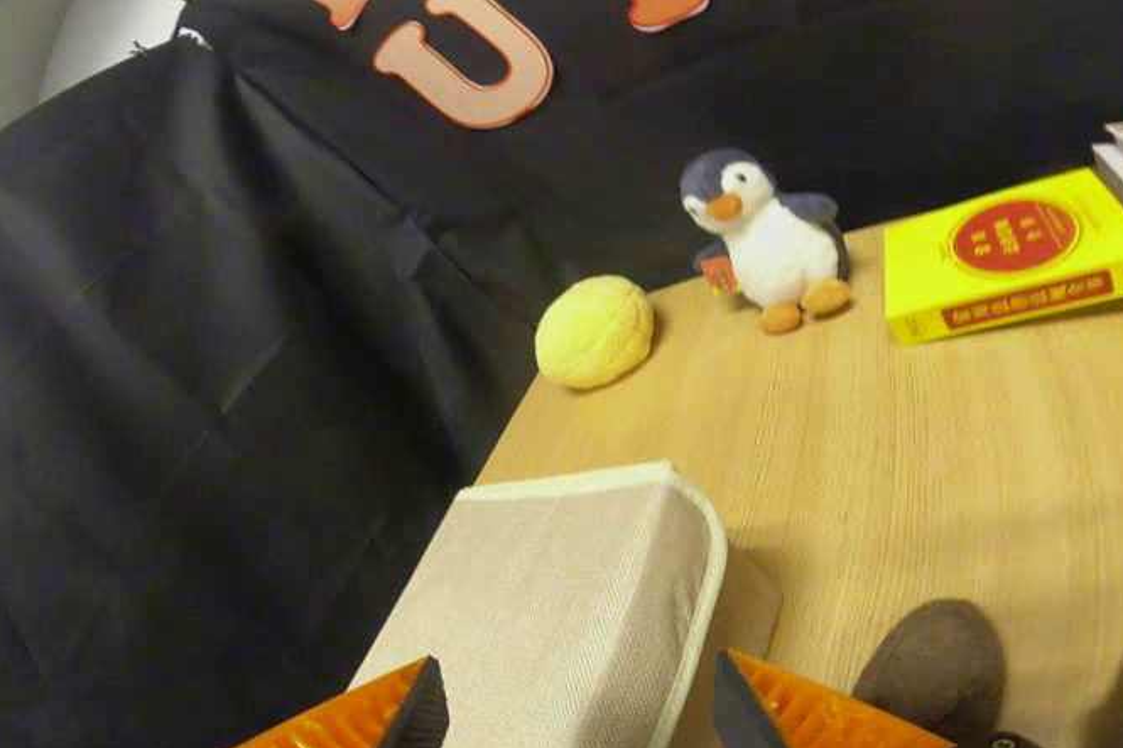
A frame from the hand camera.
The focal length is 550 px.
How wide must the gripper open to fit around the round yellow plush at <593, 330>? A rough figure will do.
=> The real width of the round yellow plush at <593, 330> is roughly 16 centimeters.
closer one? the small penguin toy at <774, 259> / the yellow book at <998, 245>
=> Depth-wise, of the small penguin toy at <774, 259> and the yellow book at <998, 245>, the nearer is the yellow book.
